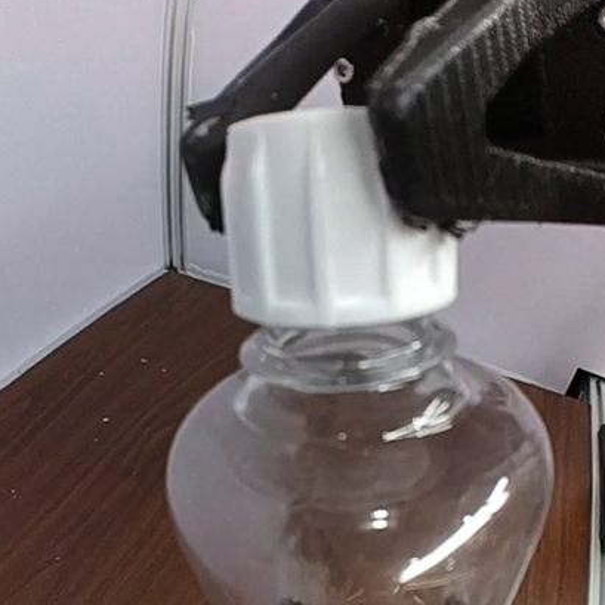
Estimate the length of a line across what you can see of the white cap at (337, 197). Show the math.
True size ≈ 2.5 cm
Edges: (328, 110), (350, 325)
Size in pixels = √((350 - 328)² + (325 - 110)²) = 216 px
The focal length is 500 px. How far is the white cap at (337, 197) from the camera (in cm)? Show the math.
Depth = focal length · true size / size in pixels = 500 · 2.5 / 216 = 5.8 cm
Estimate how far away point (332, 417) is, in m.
0.07
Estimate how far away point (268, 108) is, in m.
0.07
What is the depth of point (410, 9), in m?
0.10
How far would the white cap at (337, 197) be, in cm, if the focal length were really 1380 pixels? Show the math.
Depth = focal length · true size / size in pixels = 1380 · 2.5 / 216 = 16.0 cm
